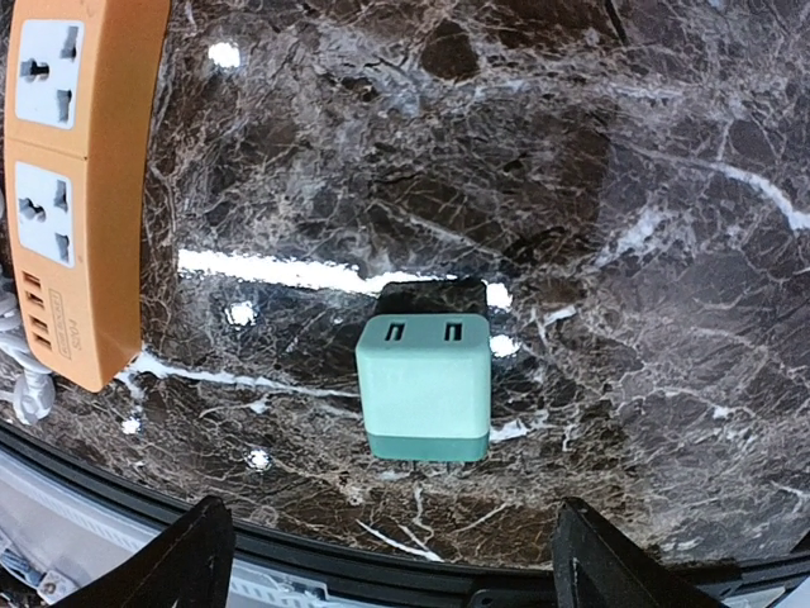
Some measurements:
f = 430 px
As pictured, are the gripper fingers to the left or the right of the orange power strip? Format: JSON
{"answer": "right"}
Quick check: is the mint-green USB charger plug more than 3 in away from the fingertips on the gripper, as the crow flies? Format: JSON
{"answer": false}
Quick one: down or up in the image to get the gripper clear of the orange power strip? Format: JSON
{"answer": "down"}
